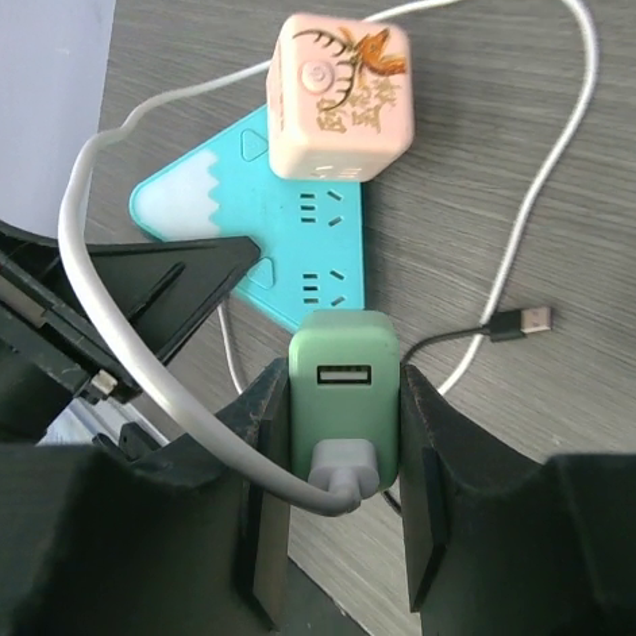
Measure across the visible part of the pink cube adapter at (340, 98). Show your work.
Real size ≈ 6.9 cm
Edge pixels: (340, 18), (340, 180)
Size in the image = 180 - 18 = 162 px
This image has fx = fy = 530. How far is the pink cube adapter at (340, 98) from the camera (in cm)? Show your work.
Distance = focal length * real size / size in the image = 530 * 6.9 / 162 = 22.6 cm
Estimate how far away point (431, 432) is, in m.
0.09
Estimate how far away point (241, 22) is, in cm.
35.7
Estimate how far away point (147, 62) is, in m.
0.43
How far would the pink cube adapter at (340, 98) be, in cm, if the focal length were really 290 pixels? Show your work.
Distance = focal length * real size / size in the image = 290 * 6.9 / 162 = 12.4 cm
